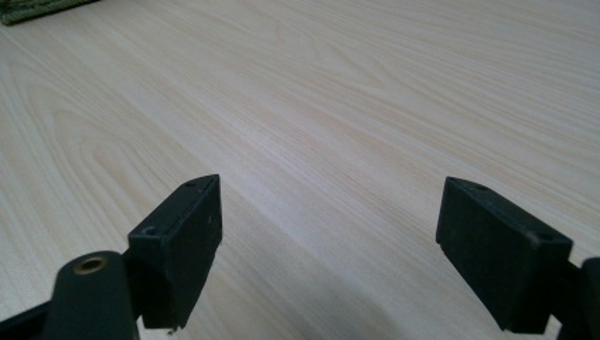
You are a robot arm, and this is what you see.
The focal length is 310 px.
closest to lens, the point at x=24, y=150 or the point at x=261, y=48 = point at x=24, y=150
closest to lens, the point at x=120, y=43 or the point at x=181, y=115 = point at x=181, y=115
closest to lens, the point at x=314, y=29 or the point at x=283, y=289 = point at x=283, y=289
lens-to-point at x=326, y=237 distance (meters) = 0.15
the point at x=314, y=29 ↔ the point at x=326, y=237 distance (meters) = 0.20
